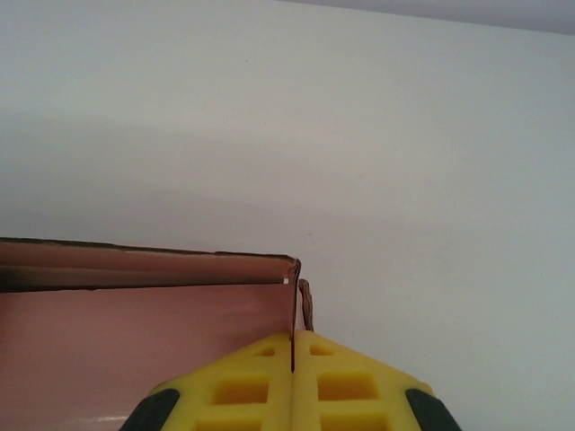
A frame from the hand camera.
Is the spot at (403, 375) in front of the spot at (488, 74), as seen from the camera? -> Yep
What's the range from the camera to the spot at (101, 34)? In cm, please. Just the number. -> 41.1
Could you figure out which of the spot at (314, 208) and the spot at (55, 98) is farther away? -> spot at (55, 98)
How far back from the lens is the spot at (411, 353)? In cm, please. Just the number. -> 20.7
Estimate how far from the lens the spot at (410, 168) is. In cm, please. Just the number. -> 30.3
